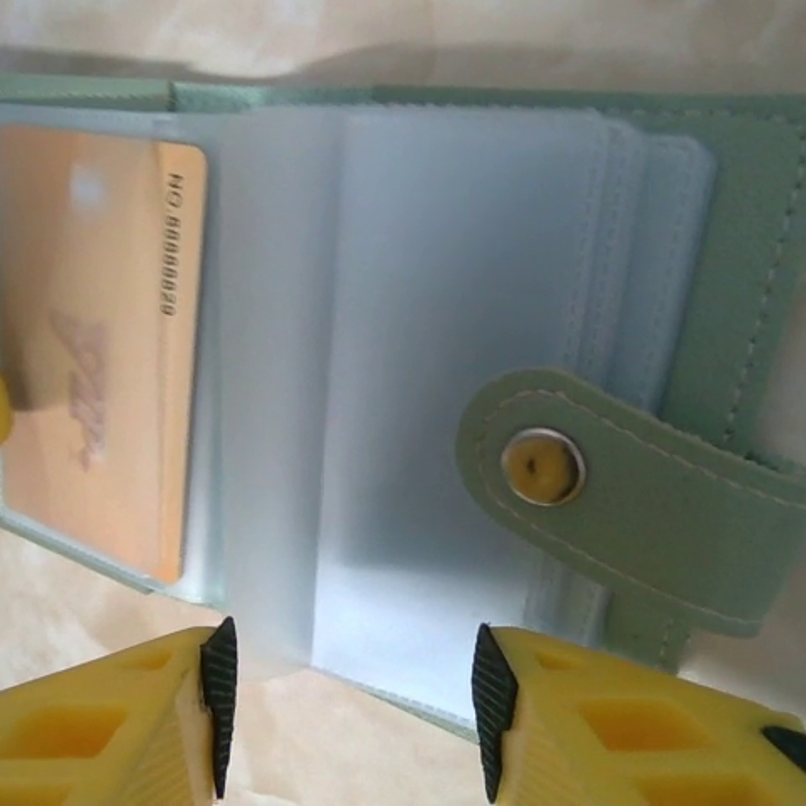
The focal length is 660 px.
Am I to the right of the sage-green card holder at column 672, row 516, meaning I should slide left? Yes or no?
No.

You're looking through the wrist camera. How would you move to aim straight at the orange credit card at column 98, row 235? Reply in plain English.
Correction is 47 millimeters left and 48 millimeters up.

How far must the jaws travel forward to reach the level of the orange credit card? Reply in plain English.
56 millimeters from the fingertips.

